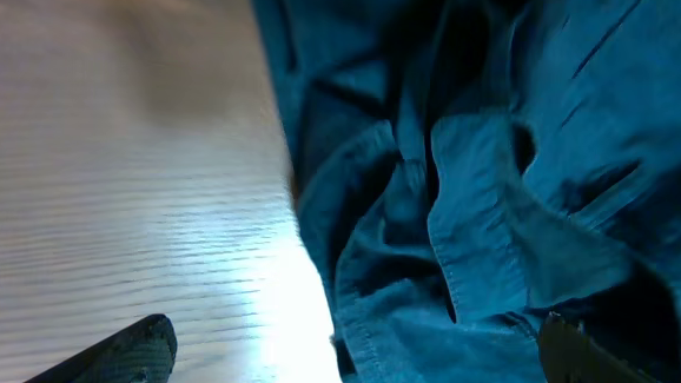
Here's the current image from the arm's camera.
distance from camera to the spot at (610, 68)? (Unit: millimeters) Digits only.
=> 182
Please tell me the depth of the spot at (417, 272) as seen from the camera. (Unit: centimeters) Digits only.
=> 20.7
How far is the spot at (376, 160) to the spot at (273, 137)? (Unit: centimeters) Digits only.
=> 5.3
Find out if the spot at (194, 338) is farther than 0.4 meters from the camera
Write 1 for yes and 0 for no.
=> 0
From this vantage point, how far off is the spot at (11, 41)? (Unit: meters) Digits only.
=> 0.161
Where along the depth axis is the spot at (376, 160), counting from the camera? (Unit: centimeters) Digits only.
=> 18.9
